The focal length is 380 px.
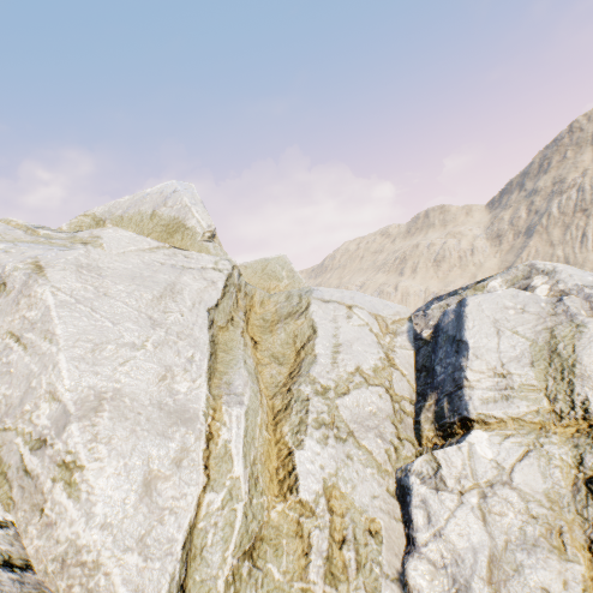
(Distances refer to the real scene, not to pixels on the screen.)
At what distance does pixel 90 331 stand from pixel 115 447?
82.3 inches

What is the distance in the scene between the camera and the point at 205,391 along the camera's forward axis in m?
6.53

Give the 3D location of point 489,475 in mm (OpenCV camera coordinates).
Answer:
(2998, 2795, 6458)

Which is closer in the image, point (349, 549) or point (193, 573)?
point (193, 573)

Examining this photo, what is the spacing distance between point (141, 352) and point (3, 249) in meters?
4.05

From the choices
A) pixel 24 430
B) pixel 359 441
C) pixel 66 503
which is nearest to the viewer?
pixel 66 503

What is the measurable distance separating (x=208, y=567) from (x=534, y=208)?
89659 mm

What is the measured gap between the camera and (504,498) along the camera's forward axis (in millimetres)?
6200

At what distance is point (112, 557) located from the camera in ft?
14.2

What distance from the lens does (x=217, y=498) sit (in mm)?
5477

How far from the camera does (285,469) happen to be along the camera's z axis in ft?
22.0

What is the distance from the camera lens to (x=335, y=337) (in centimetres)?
937

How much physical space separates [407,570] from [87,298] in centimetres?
676

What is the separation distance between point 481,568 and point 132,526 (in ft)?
15.2

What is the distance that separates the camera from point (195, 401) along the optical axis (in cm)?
628

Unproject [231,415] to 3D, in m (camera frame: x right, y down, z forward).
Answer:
(-1.10, 1.96, 6.44)

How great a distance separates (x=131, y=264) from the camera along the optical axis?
8.04m

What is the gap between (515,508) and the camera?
608 cm

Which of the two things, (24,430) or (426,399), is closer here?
(24,430)

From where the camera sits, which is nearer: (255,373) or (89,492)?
(89,492)

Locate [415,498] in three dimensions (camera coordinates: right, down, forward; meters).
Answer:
(1.91, 3.26, 6.63)

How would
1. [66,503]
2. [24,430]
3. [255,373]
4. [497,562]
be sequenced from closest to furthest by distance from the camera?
[66,503]
[24,430]
[497,562]
[255,373]

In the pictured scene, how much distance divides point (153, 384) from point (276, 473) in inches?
102
